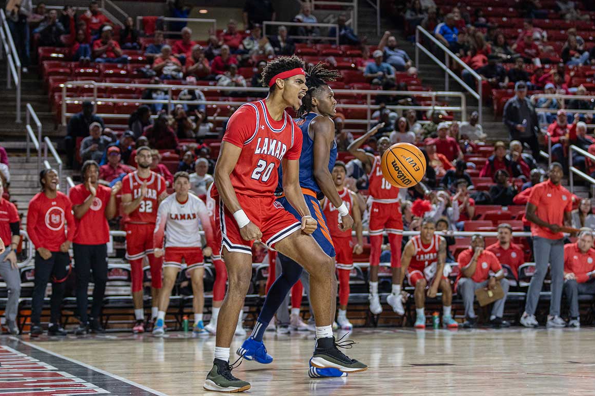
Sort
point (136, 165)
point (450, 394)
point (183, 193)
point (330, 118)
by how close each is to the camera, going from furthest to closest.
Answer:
1. point (136, 165)
2. point (183, 193)
3. point (330, 118)
4. point (450, 394)

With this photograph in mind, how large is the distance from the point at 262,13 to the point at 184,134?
7567 millimetres

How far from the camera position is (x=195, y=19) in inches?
792

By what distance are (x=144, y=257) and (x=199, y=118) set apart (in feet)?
15.7

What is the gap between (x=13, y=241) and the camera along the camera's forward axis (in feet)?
34.3

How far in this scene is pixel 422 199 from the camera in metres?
13.8

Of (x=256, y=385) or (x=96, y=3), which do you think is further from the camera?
(x=96, y=3)

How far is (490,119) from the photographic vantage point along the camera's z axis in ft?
63.2

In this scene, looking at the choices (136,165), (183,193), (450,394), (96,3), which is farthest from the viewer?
(96,3)

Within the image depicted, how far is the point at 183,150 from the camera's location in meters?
14.4

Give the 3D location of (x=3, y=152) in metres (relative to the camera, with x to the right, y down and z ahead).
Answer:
(-4.34, -0.67, 13.18)

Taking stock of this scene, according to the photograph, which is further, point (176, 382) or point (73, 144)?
point (73, 144)

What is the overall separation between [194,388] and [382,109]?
1212 cm

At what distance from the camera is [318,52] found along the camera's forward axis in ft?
65.8

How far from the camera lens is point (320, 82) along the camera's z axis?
6.88 metres

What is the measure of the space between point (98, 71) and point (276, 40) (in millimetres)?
4427

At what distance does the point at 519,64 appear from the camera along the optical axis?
19.9 m

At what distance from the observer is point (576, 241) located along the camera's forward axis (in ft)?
42.9

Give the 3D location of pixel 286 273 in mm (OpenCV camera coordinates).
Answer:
(-79, 552, 6496)

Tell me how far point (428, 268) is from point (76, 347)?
512 centimetres

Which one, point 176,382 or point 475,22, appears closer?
point 176,382

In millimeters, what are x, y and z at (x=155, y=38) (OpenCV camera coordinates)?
(-3063, -3424, 19149)

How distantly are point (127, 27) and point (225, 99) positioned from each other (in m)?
3.43
